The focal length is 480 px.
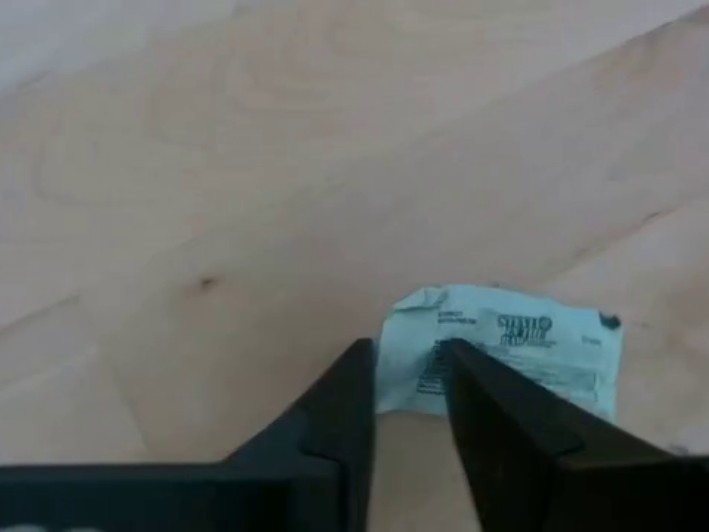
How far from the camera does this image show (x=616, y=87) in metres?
0.12

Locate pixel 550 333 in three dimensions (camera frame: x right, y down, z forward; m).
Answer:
(0.043, 0.015, 0.104)

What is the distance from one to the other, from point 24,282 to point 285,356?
57 millimetres

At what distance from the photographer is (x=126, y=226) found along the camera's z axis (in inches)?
4.14

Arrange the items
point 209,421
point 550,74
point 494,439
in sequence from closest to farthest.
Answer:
point 494,439, point 209,421, point 550,74

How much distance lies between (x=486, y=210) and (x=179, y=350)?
0.255ft

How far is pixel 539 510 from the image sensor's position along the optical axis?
0.06m

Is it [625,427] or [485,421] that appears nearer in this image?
[485,421]

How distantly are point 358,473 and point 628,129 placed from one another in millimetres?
110

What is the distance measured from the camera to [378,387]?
0.344 ft

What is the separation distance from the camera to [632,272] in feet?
0.39

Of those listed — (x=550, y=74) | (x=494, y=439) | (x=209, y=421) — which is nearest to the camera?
(x=494, y=439)

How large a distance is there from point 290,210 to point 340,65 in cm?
3.8

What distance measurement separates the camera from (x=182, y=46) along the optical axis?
0.11m

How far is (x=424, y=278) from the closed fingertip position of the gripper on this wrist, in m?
0.02

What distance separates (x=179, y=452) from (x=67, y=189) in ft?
0.20

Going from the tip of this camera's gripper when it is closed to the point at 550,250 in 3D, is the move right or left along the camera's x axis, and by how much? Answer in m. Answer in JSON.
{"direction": "right", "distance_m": 0.036}

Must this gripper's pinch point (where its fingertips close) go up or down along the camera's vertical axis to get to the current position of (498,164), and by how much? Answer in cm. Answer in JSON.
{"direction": "up", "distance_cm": 4.5}

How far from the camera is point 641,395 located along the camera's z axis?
114 millimetres

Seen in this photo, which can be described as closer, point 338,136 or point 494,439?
point 494,439

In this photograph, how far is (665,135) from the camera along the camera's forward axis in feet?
0.41

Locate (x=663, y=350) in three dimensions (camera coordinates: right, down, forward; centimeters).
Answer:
(7.7, 2.1, 11.6)

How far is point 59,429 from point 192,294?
0.04m

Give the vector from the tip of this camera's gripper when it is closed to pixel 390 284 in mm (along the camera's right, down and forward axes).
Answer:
(-3, -16, 1)

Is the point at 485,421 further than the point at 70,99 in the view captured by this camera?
No

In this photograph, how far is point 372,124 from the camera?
0.12 m

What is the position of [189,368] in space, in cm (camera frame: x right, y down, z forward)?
(-3.5, 2.2, 10.3)
